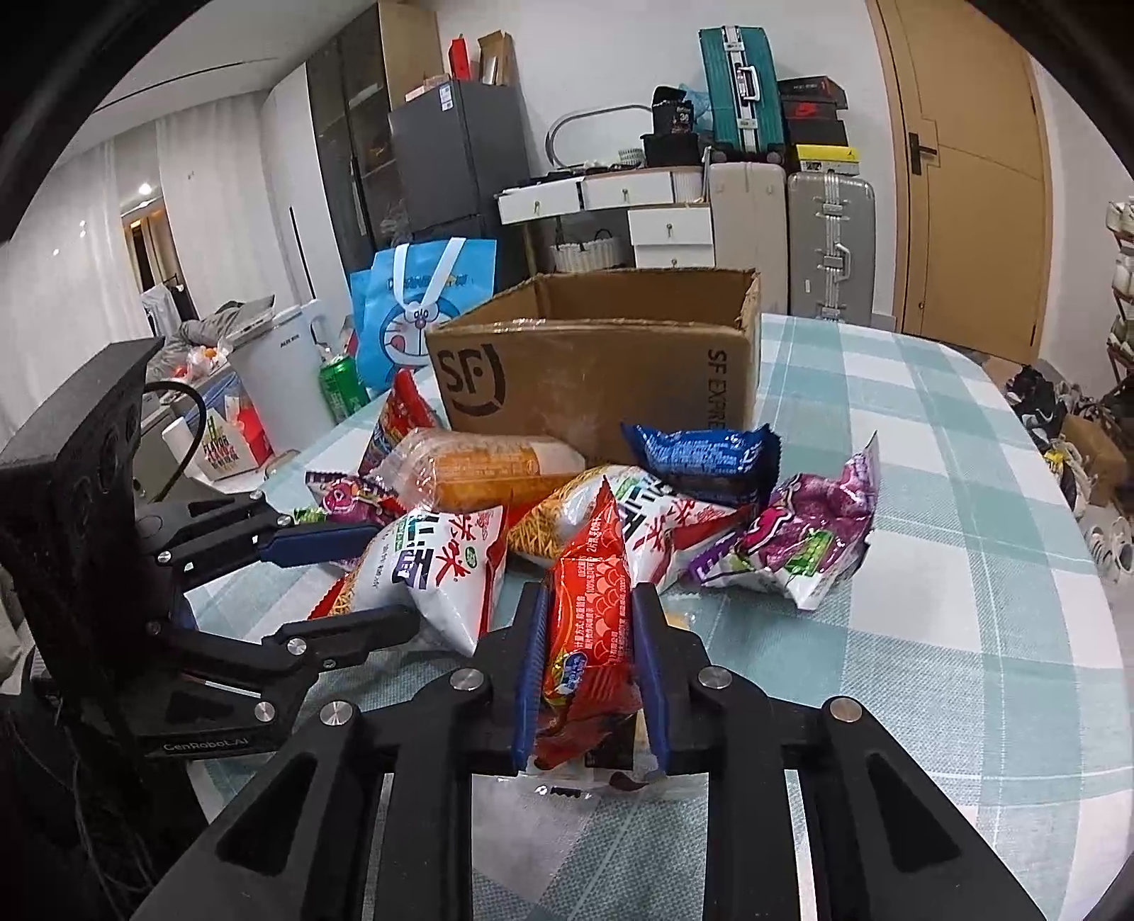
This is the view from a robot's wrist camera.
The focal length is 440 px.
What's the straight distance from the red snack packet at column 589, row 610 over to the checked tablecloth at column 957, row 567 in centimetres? 21 centimeters
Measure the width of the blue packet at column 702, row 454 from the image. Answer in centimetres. 3 centimeters
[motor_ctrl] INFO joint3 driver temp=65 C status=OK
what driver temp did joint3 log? The joint3 driver temp was logged as 65 C.
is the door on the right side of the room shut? Yes, it's shut
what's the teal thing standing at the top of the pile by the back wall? A suitcase
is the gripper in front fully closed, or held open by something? Partly open, gripping a packet
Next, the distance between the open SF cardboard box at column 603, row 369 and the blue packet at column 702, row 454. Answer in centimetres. 7 centimeters
